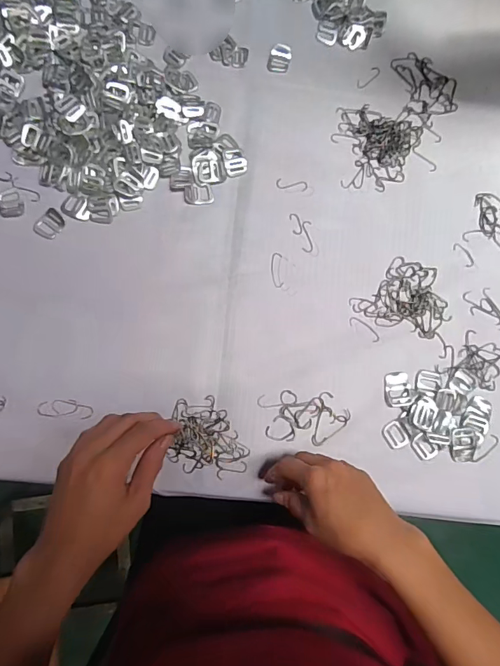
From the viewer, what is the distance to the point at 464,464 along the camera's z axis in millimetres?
484

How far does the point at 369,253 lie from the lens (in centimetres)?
50.9

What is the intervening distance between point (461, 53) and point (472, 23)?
0.051 metres

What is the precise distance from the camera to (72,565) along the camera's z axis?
0.920ft

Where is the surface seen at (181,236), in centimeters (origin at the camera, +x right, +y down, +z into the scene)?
(-7.9, -11.1, 48.7)

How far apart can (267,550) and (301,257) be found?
0.312m

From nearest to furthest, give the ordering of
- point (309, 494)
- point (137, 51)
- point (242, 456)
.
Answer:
point (309, 494) < point (242, 456) < point (137, 51)

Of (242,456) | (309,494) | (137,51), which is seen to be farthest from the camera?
(137,51)

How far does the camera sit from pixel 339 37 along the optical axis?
538 mm

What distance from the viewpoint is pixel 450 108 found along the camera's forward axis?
538mm

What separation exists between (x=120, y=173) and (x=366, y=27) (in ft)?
1.206

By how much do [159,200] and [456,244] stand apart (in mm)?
363

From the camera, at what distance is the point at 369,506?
34.6 cm

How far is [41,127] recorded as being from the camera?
479 millimetres

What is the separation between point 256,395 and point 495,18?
1.936 ft

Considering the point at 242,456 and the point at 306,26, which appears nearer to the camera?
the point at 242,456

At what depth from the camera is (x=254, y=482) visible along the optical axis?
0.458 m

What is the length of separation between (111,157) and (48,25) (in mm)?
185

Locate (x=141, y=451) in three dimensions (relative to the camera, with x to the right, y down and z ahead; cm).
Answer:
(-8.3, 9.0, 32.2)

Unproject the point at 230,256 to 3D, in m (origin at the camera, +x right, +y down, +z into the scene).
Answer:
(-0.023, -0.089, 0.490)

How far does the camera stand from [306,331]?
1.600 ft

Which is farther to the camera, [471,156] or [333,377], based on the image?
[471,156]

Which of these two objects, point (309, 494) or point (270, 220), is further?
point (270, 220)
